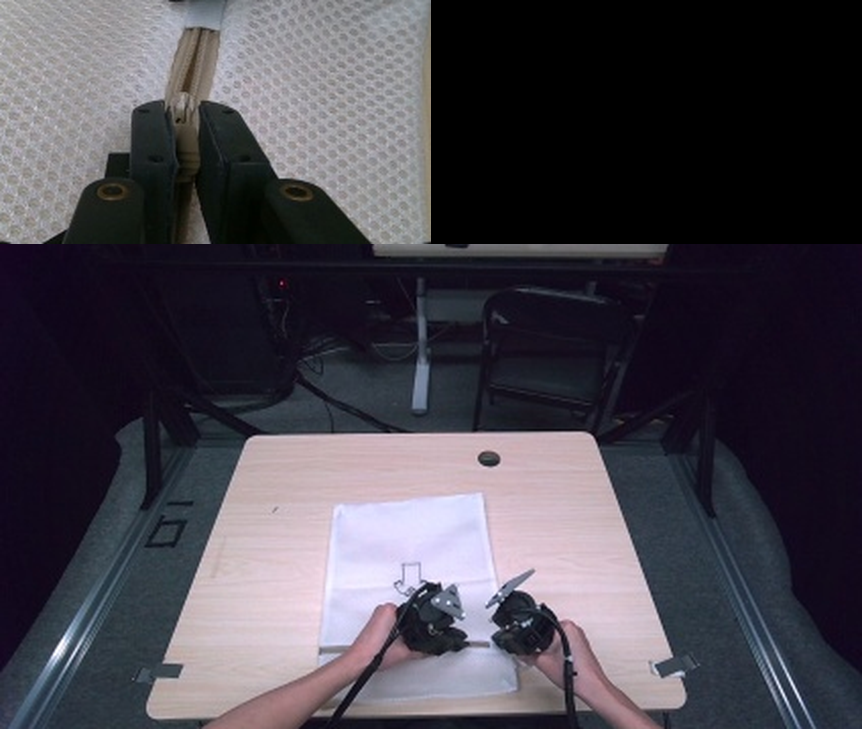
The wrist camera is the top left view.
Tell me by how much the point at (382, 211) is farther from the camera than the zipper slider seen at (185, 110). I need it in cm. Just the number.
2.6
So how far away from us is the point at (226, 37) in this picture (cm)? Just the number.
13.7
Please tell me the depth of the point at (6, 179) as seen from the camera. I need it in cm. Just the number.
10.4
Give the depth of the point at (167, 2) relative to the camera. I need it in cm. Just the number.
13.6
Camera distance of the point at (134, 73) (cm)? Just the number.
12.5
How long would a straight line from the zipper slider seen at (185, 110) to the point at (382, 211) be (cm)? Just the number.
7.4
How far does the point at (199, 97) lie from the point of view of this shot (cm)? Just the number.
11.8
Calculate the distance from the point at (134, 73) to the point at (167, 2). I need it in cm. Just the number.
3.0
